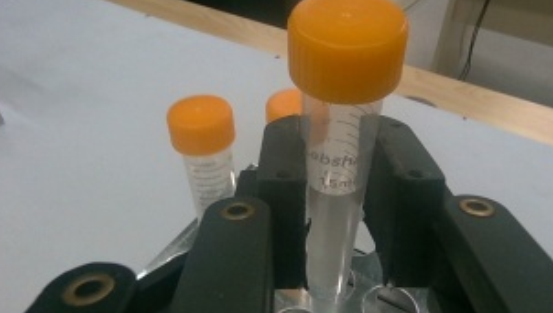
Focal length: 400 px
Going straight from point <240, 32> to the orange cap at <345, 52> covers 500 millimetres.
Measured from the camera, point <240, 32> is 530 millimetres away.
The orange cap at <345, 52> appears at a camera distance of 57 millimetres.
From where the picture was taken, point <431, 105> is about 398 millimetres away.
The distance from the camera to point <68, 15> is 514 millimetres.
Depth comparison of point <160, 107> and point <231, 242>: the farther is point <160, 107>.
Of point <264, 85> and point <506, 83>, the one sitting further away is point <506, 83>.
Point <431, 105> and point <264, 85> sit about 171 millimetres from each other.
